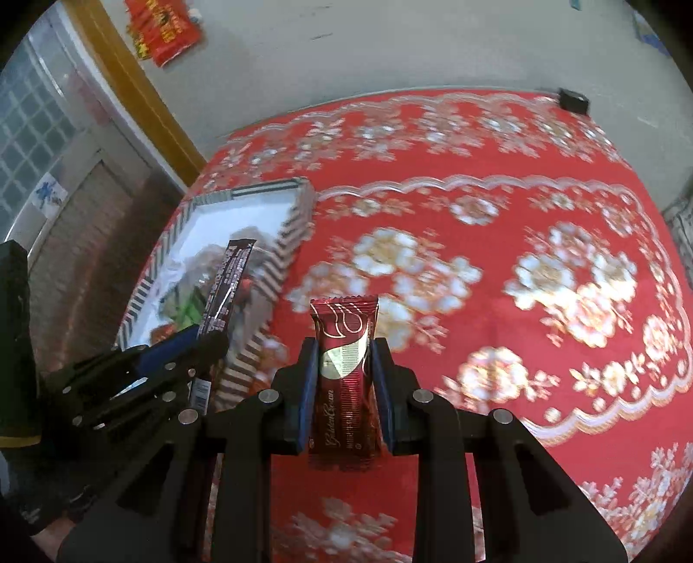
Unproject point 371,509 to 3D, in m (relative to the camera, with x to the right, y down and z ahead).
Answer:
(0.021, 0.167, 0.144)

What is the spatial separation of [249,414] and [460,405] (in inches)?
6.29

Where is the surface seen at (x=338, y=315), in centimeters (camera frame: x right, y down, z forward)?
(-0.3, 1.5, 12.6)

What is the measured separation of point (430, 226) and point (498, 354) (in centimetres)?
13.8

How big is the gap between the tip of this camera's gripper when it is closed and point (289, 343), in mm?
115

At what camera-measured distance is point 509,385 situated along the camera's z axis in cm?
16.1

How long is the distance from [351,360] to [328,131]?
41.6 centimetres

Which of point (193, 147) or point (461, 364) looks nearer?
point (461, 364)

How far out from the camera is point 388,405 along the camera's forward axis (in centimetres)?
7.3

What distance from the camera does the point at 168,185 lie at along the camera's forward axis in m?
0.60

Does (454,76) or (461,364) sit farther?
(454,76)

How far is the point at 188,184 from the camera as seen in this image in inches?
25.64

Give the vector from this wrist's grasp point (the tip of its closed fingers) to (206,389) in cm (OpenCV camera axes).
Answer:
(-8.7, 3.0, 1.3)

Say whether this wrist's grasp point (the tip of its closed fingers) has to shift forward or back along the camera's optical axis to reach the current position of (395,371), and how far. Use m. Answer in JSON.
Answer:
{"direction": "back", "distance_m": 0.039}

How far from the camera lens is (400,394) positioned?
3.03 inches

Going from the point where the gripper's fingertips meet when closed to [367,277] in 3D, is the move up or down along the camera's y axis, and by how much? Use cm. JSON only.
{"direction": "up", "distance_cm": 4.2}

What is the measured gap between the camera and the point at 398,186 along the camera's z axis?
0.29m

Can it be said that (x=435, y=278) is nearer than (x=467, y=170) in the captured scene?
Yes

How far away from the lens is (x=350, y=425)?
0.10 m

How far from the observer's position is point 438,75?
400 mm

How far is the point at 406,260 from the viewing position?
24.0 centimetres

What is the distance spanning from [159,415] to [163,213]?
0.72m

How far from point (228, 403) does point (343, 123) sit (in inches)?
17.74

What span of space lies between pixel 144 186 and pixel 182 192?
133mm

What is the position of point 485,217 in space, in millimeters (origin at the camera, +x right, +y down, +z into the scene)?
(144, -67, 238)

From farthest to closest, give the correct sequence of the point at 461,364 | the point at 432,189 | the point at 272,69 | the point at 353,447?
the point at 272,69 > the point at 432,189 > the point at 461,364 > the point at 353,447

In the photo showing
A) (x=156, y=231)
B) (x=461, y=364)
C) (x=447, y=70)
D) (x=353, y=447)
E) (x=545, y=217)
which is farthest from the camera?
(x=156, y=231)
